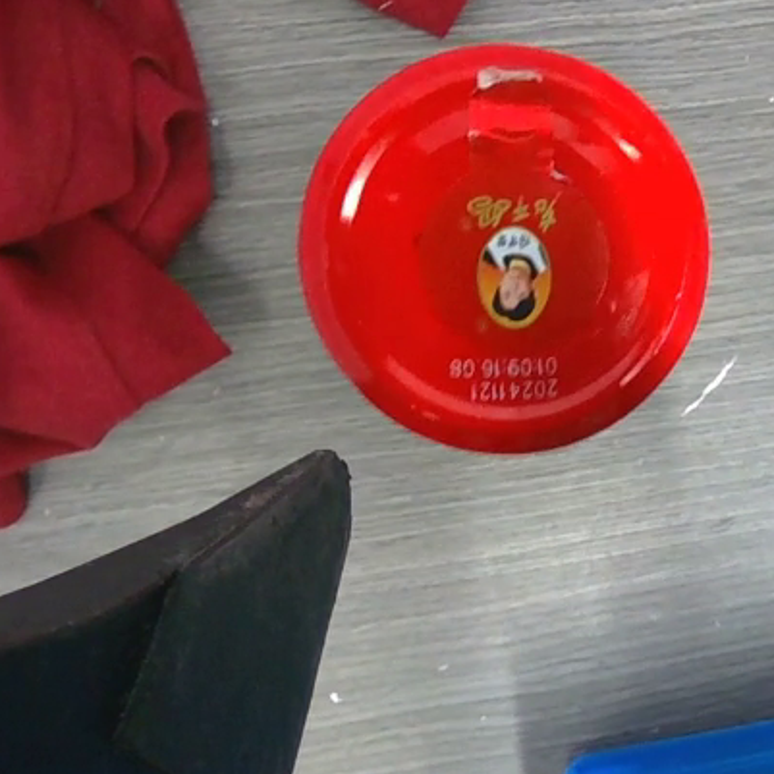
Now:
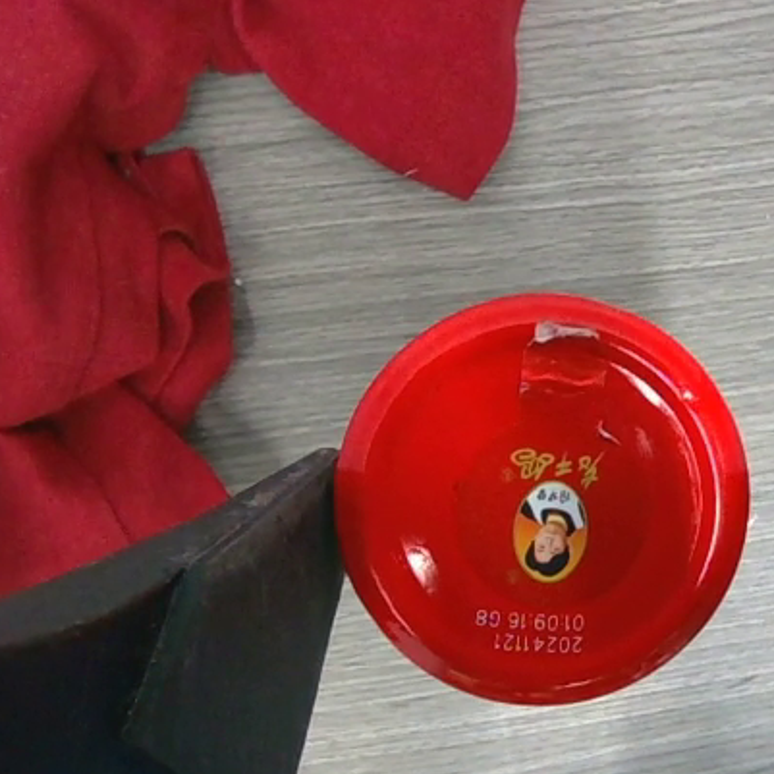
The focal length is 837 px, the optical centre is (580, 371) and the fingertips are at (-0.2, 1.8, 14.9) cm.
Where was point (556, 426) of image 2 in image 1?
[509, 172]
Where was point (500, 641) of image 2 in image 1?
[477, 390]
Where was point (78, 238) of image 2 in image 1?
[48, 57]
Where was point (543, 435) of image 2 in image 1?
[497, 181]
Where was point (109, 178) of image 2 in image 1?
[78, 2]
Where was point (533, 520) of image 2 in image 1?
[496, 266]
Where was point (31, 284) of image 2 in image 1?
[1, 94]
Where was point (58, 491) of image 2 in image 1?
[40, 314]
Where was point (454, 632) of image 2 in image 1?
[430, 384]
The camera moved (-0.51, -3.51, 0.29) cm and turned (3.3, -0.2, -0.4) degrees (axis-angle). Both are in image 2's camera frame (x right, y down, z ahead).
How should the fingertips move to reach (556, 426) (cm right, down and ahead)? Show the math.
In image 1: (509, 172)
Lens distortion: small
With the camera's turn undone = (509, 172) rotated by (-3.3, 0.2, 0.4) degrees = (514, 222)
Shift in y = 222 - 426 = -204 px
Pixels from centre = 222 - 371 = -149 px
Depth = (focal length * move down - pixels from centre * move ahead) / shift = (837 * (-3.51) - (-149) * 0.29) / (-204) = (-2937.87 - (-43.21)) / (-204) = -2894.66 / (-204) = 14.2 cm
Right of the camera = (x - centre x) * depth / focal length = (556 - 580) * 14.2 / 837 = -0.4 cm
Down from the camera = (y - centre y) * depth / focal length = (426 - 371) * 14.2 / 837 = 0.9 cm
Offset = (right, down, depth) - fingertips = (-0.4, 0.9, 14.2) - (-0.2, 1.8, 14.9) = (-0.2, -0.9, -0.7) cm
Is that point where the fingertips would close? maybe
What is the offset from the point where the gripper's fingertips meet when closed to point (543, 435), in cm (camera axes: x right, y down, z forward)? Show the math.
In image 1: (497, 181)
Lens distortion: small
With the camera's turn undone = (497, 181) rotated by (-3.3, 0.2, 0.4) degrees = (502, 231)
Shift in y = 231 - 435 = -204 px
Pixels from centre = 231 - 371 = -140 px
Depth = (focal length * move down - pixels from centre * move ahead) / shift = (837 * (-3.51) - (-140) * 0.29) / (-204) = (-2937.87 - (-40.6)) / (-204) = -2897.27 / (-204) = 14.2 cm
Right of the camera = (x - centre x) * depth / focal length = (543 - 580) * 14.2 / 837 = -0.6 cm
Down from the camera = (y - centre y) * depth / focal length = (435 - 371) * 14.2 / 837 = 1.1 cm
Offset = (right, down, depth) - fingertips = (-0.6, 1.1, 14.2) - (-0.2, 1.8, 14.9) = (-0.4, -0.7, -0.7) cm
Is that point where the fingertips would close? maybe
